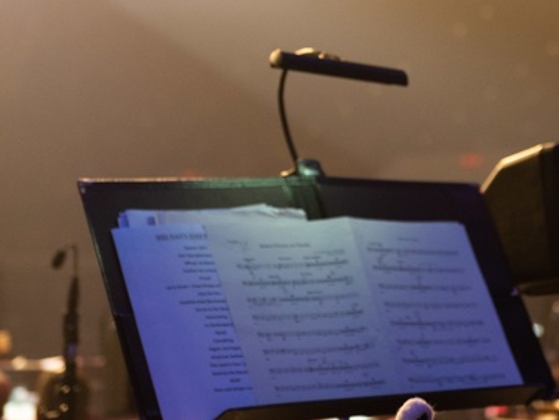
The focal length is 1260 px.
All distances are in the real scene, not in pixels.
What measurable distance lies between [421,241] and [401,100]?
12657 millimetres

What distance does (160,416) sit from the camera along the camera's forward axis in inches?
78.0

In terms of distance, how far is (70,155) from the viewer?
47.1 ft

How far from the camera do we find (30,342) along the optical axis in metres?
13.2

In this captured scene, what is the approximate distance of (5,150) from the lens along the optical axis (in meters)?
14.2

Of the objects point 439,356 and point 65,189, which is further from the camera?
point 65,189

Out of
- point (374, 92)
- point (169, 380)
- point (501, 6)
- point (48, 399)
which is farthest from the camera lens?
point (374, 92)

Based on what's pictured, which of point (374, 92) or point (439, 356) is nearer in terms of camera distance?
point (439, 356)

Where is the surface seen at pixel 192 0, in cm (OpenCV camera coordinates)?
(-93, -223, 1351)

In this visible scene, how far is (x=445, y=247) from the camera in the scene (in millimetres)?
2398

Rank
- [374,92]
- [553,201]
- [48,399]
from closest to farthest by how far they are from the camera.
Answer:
[553,201] → [48,399] → [374,92]

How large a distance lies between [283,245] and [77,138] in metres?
12.4

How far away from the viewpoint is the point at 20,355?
13001 millimetres

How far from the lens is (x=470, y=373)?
2278 mm

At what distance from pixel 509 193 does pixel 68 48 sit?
38.0ft

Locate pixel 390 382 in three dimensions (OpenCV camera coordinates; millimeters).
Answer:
(192, 295, 2179)

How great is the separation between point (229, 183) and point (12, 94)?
12.2 m

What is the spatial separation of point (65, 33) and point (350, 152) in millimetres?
3646

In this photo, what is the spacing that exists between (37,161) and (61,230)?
2.68 feet

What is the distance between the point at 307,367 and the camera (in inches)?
83.8

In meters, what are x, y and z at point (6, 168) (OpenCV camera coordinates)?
(-2.98, -0.47, 14.25)

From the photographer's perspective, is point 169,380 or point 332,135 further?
point 332,135

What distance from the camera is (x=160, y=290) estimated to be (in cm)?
207
